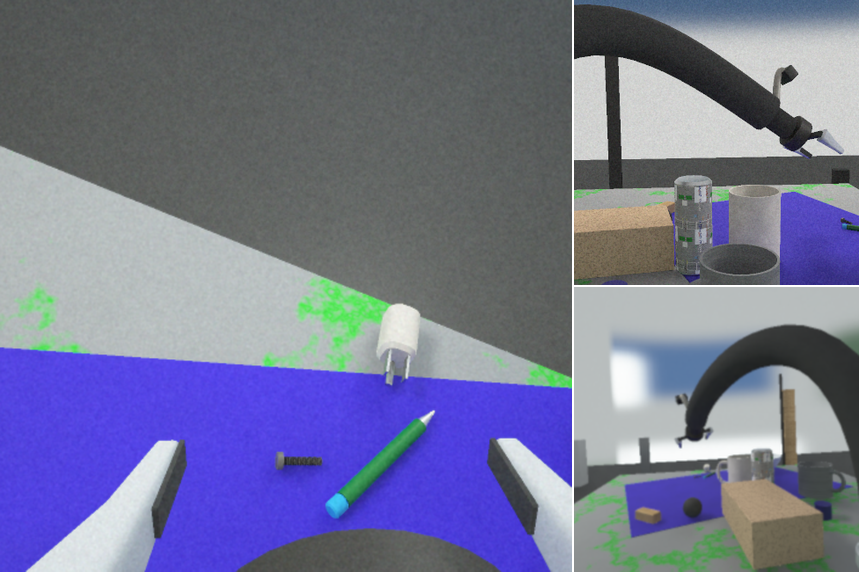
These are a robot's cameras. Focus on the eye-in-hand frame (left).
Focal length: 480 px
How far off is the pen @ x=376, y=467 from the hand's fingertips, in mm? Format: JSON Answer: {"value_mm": 145}
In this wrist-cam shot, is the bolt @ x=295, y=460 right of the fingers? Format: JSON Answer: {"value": false}
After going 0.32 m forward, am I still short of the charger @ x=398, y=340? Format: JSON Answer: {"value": false}
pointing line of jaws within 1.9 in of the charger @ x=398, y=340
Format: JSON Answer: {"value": false}
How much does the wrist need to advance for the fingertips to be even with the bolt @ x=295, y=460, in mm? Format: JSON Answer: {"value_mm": 106}
